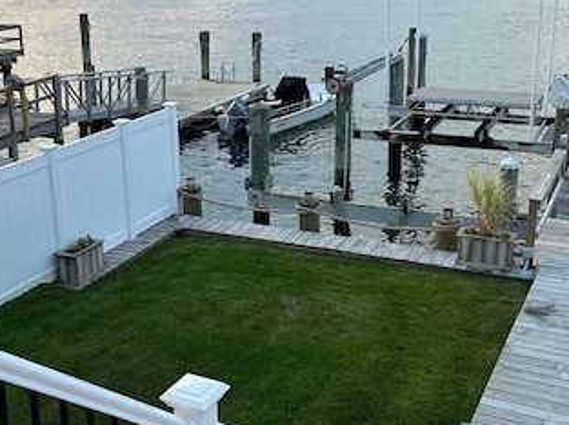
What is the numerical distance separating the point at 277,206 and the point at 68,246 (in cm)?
742

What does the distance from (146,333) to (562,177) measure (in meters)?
8.78

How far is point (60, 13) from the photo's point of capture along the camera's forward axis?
58.9m

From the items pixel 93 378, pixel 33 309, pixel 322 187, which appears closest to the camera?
pixel 93 378

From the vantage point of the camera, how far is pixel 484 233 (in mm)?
10346

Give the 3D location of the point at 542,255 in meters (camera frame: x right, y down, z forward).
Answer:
(3.28, 0.54, 10.46)

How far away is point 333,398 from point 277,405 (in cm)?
53

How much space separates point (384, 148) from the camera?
2659 cm

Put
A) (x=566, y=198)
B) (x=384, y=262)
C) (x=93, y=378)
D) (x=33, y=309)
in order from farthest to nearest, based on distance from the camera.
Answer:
(x=566, y=198) > (x=384, y=262) > (x=33, y=309) > (x=93, y=378)

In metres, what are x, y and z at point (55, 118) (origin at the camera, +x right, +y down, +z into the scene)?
(-5.07, -2.07, 16.63)

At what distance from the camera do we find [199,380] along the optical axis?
2.65 meters

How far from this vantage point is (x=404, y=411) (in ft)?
23.0

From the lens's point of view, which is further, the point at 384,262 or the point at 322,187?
the point at 322,187

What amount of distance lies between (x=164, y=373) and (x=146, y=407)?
17.3 ft

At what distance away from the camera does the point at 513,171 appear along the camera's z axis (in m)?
11.1

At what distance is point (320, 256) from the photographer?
417 inches

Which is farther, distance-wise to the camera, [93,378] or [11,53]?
[11,53]

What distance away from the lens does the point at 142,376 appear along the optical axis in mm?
7274

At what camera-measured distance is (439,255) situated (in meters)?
10.6

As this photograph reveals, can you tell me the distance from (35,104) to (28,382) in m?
17.0

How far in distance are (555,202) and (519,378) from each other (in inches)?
237

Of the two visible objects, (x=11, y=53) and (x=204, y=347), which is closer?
(x=204, y=347)

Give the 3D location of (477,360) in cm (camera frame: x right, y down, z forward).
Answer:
(188, 146, 800)
